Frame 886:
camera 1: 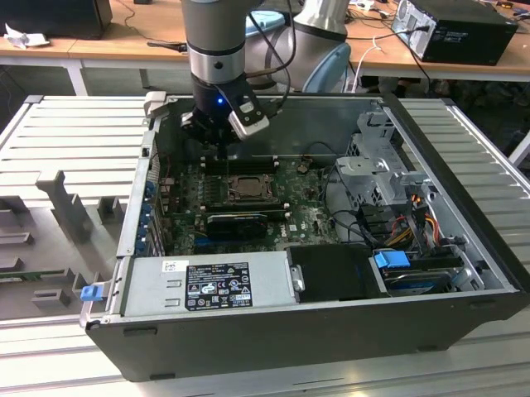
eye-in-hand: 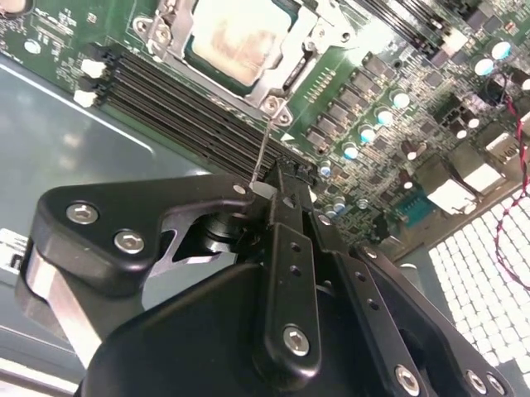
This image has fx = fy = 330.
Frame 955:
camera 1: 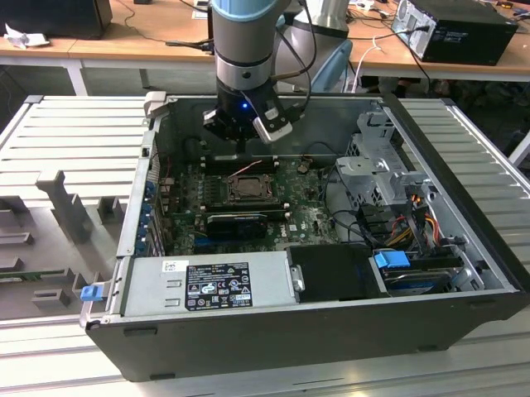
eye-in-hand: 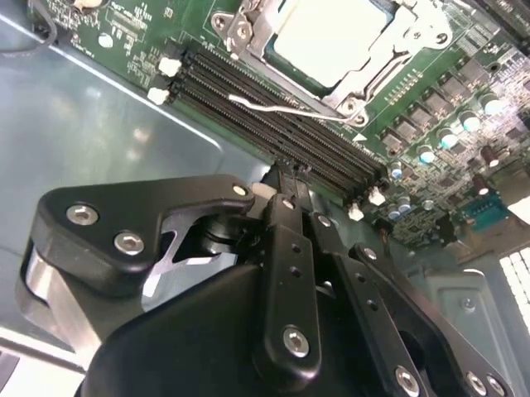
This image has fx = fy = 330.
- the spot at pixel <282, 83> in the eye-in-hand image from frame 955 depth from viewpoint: 18.4cm.
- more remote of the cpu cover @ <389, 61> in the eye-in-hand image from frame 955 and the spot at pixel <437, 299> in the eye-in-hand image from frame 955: The spot at pixel <437, 299> in the eye-in-hand image from frame 955.
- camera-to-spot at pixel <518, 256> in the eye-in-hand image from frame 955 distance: 19.1cm.
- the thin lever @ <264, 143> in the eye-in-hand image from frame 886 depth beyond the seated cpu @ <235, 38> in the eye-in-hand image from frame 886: 3.9cm.
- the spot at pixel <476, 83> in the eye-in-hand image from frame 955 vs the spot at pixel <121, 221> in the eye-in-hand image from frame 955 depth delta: 9.3cm.
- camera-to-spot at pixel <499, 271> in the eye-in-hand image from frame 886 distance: 16.0cm.
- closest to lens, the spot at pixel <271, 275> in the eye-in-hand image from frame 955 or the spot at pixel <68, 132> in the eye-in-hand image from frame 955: The spot at pixel <271, 275> in the eye-in-hand image from frame 955.
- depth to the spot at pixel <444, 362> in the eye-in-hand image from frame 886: 8.1cm.
